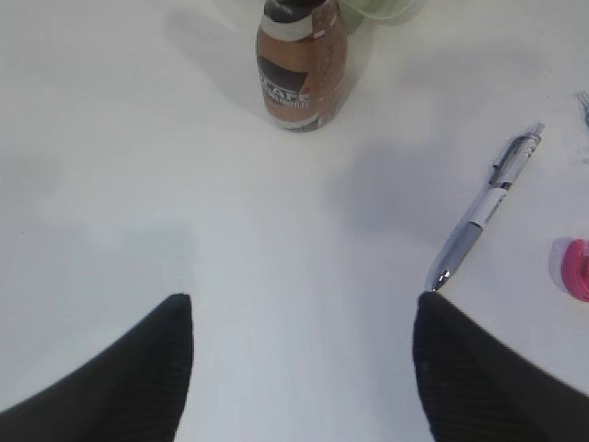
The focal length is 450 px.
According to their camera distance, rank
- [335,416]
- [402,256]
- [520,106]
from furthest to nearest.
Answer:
[520,106] → [402,256] → [335,416]

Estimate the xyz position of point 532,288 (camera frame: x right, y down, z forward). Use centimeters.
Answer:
(16.5, 5.7, 31.7)

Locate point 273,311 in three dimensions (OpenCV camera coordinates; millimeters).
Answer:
(-15, 74, 317)

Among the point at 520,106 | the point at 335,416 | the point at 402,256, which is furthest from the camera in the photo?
the point at 520,106

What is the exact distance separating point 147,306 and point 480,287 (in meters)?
0.234

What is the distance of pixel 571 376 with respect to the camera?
30.3 cm

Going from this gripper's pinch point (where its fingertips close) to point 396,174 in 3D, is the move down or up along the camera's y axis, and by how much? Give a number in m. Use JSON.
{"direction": "up", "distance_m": 0.055}

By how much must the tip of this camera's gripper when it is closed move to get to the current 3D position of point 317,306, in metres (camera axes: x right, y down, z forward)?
(0.014, 0.038, 0.196)

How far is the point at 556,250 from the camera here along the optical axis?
0.323 metres

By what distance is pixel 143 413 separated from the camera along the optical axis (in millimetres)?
86

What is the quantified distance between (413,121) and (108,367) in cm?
30.8

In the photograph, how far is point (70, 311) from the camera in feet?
1.052

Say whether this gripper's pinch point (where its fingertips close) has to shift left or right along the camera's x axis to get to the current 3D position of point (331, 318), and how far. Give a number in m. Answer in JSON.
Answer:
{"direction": "right", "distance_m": 0.023}

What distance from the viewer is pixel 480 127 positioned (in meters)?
0.345

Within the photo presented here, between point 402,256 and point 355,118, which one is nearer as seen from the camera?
point 402,256

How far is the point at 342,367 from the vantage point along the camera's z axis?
1.008 feet

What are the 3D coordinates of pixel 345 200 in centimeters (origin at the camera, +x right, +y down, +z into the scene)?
(3.8, -0.4, 33.4)

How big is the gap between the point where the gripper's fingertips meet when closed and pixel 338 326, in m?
0.202

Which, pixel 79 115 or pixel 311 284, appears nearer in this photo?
pixel 311 284

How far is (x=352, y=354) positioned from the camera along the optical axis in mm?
309

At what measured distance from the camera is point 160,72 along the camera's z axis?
362mm

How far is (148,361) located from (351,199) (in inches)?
10.16

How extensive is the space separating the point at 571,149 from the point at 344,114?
170mm

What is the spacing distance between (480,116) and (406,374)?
0.198 m

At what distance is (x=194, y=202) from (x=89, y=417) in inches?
10.84

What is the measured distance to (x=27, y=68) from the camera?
365mm
